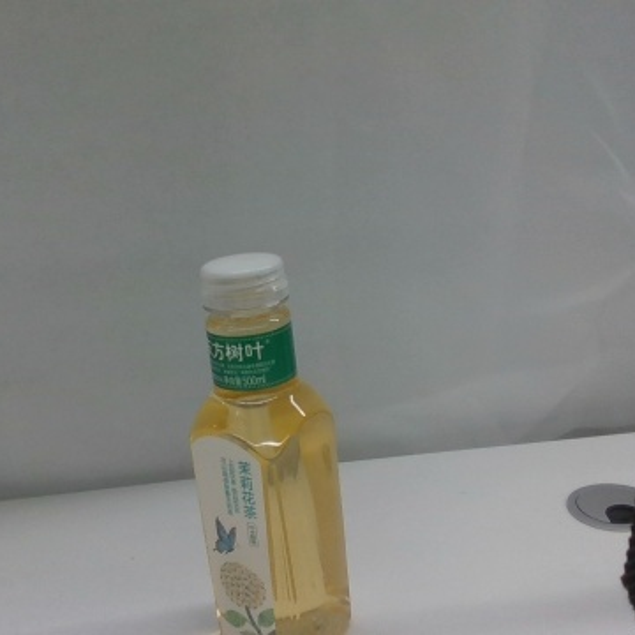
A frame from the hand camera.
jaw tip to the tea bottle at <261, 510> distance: 0.248m
